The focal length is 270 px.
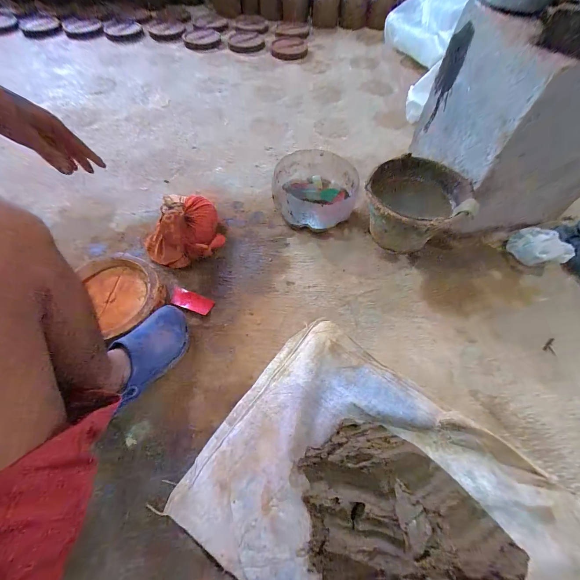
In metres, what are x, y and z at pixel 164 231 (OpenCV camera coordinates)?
(-0.330, -0.153, 0.722)

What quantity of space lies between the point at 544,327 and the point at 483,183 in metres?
0.381

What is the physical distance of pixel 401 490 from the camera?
423 millimetres

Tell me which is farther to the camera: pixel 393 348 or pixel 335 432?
pixel 393 348

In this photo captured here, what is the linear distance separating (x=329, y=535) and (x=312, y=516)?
0.121 ft

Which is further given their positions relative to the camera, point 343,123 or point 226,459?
point 343,123

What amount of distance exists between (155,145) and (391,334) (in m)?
1.078

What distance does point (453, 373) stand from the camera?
60.6 cm

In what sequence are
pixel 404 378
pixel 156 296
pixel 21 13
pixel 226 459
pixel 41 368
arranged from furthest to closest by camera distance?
pixel 21 13 → pixel 156 296 → pixel 404 378 → pixel 226 459 → pixel 41 368

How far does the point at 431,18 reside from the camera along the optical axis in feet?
3.768

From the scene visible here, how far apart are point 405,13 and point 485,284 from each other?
121.1 cm

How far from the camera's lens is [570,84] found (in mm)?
493

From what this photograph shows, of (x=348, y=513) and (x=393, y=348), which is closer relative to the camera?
(x=348, y=513)

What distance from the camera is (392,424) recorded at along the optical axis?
541 millimetres

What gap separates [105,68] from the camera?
127.0 cm

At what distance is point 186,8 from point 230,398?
208.8 centimetres

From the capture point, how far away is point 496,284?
0.712 m

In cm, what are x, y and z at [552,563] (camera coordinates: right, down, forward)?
(41.5, 43.3, 43.4)

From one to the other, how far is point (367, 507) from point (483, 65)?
2.986 feet

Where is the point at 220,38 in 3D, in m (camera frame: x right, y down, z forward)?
(-0.352, -1.282, 1.395)

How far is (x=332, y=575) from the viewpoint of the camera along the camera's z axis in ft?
1.412

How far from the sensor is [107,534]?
456mm

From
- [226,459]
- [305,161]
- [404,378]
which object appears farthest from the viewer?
[305,161]
